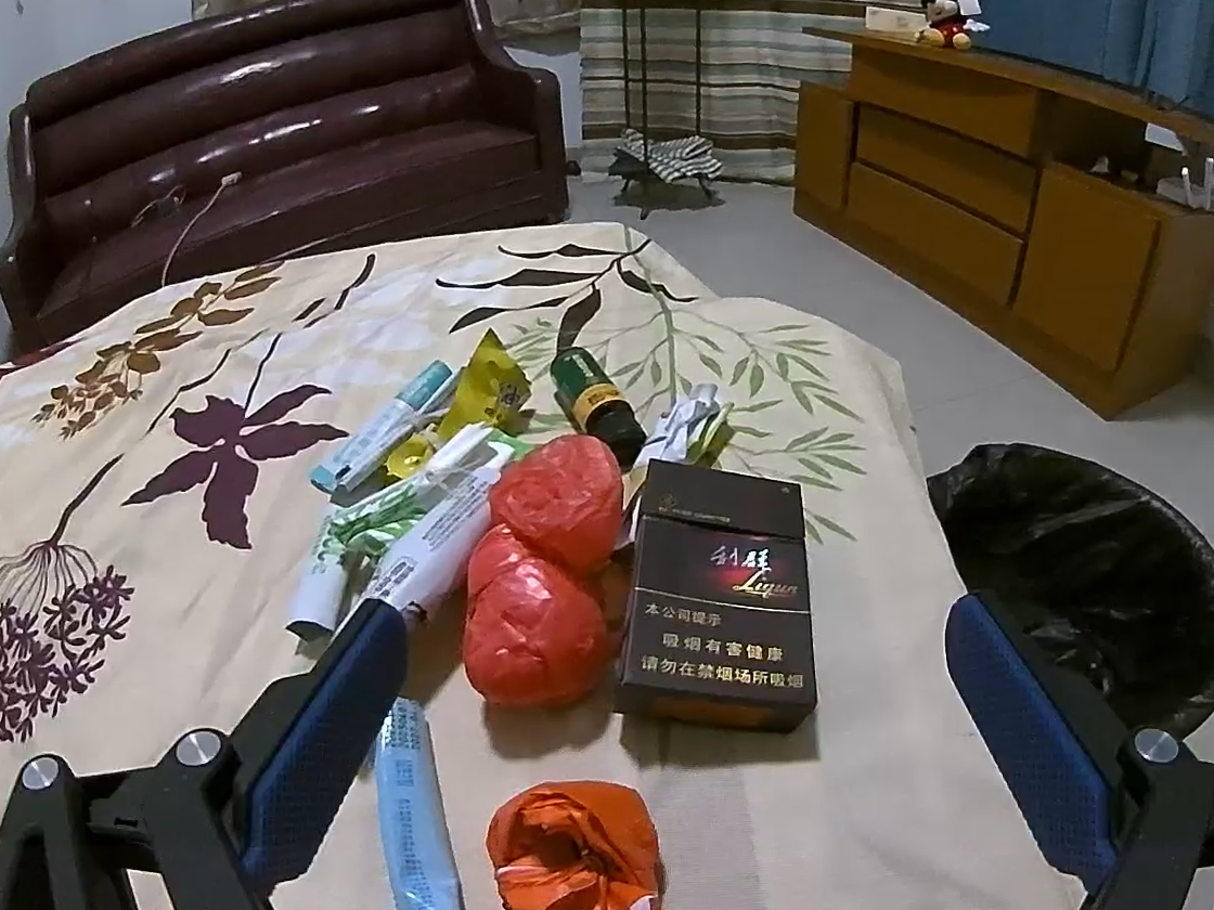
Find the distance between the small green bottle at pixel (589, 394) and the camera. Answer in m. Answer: 0.296 m
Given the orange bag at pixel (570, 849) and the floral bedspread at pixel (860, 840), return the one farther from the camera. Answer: the floral bedspread
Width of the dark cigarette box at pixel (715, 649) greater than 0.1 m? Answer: no
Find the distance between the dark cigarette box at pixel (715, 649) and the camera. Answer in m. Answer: 0.181 m
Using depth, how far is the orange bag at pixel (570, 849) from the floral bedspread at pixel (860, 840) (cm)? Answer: 8.2 cm
